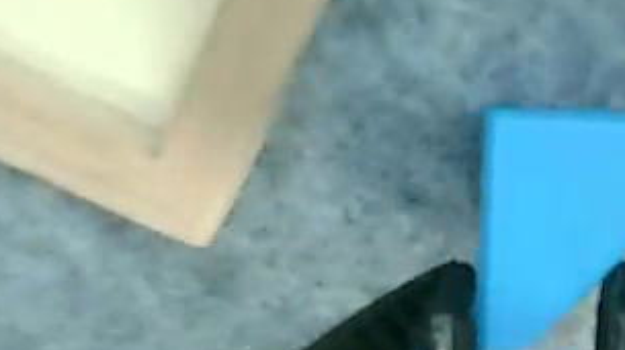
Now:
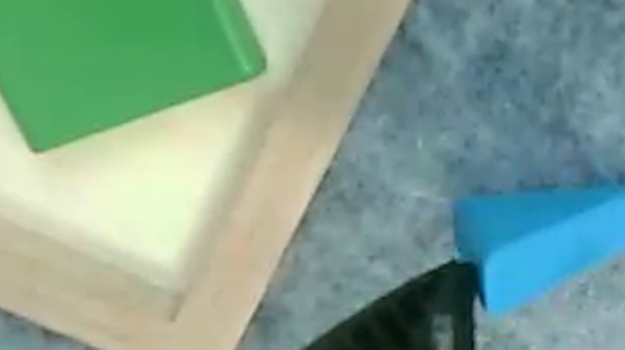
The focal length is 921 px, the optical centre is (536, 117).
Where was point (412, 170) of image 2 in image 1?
out of view
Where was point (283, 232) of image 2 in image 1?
[285, 51]
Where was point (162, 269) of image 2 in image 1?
[138, 96]
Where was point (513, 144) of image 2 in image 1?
out of view
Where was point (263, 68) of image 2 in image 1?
out of view
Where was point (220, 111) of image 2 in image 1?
out of view
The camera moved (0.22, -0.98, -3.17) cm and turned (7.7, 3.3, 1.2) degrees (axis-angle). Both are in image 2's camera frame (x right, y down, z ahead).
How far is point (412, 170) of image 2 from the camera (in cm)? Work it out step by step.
Match in image 1: out of view, so can't triangulate
Estimated depth ≈ 14.5 cm
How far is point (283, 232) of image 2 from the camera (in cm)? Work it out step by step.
Match in image 1: (285, 51)
Lens distortion: small
Corrected for the turn = (285, 51) rotated by (-7.7, -3.3, -1.2) degrees = (227, 181)
Parallax in x = 227 - 283 = -56 px
Pixels from centre = 227 - 536 = -309 px
Depth = (focal length · move right - pixels from centre · move ahead) / parallax = (921 · 0.22 - (-309) · (-3.17)) / (-56) = (202.62 - 979.53) / (-56) = -776.91 / (-56) = 13.9 cm
